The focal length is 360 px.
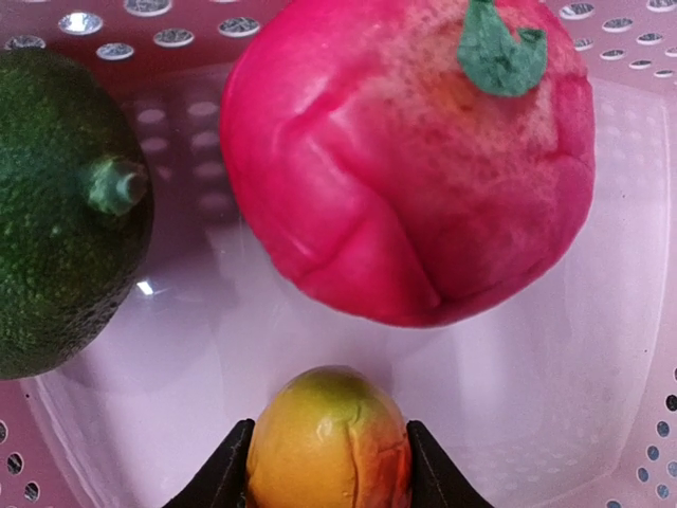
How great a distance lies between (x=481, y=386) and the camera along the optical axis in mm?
110

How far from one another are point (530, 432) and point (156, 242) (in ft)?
0.489

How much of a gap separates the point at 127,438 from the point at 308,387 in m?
0.081

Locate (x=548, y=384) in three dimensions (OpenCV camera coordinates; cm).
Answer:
(8.2, 4.8, 11.2)

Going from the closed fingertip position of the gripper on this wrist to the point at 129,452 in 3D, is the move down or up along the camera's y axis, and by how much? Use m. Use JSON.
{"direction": "down", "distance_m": 0.021}

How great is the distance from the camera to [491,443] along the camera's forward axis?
11.5cm

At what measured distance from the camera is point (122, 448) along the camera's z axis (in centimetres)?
10.5

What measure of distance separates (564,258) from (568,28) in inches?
2.85

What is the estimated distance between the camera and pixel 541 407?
0.374 feet

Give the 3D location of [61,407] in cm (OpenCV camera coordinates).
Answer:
(-9.9, 5.7, 10.1)

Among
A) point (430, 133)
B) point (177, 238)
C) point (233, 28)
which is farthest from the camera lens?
point (177, 238)

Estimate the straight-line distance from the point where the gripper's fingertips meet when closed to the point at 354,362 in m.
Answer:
0.024

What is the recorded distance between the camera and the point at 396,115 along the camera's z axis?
0.033m

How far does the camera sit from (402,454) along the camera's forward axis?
73mm

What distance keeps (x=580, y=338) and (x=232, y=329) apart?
0.122m

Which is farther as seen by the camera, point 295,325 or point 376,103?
point 295,325

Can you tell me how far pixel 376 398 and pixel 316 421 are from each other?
16 millimetres

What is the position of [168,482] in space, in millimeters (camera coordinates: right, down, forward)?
(-60, 85, 109)

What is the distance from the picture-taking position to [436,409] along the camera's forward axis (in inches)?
4.32

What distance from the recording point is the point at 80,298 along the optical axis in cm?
4.4

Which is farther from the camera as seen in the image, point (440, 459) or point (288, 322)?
point (288, 322)

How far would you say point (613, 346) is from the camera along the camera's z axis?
0.112 m

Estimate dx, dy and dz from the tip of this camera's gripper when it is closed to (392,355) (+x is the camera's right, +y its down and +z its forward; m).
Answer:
(0.019, -0.022, 0.011)

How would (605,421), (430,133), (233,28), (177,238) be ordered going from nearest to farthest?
(430,133)
(233,28)
(177,238)
(605,421)

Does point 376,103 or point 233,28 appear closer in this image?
point 376,103

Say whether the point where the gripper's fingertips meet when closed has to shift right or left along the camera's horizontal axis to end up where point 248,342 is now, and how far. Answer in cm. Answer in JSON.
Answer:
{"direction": "left", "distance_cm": 2.4}

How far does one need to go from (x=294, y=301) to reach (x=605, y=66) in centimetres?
12.4
